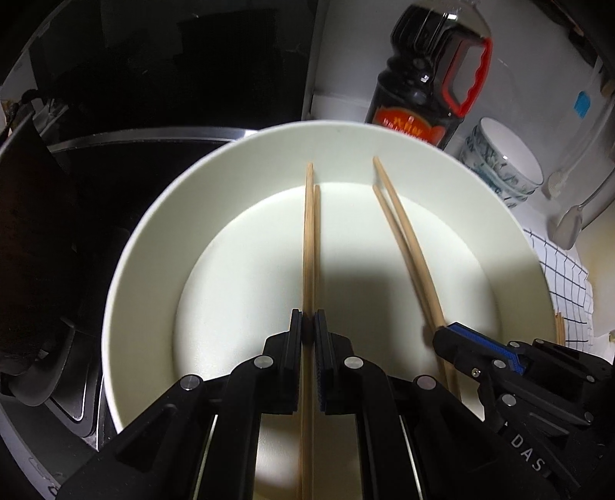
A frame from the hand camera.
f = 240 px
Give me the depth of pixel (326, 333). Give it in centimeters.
10.0 cm

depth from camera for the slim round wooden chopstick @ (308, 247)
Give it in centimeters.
15.4 cm

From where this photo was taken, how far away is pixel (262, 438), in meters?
0.107 m

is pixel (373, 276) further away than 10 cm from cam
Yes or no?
yes

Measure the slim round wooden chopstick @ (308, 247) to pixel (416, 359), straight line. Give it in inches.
4.2 in

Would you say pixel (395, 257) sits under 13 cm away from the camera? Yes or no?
no

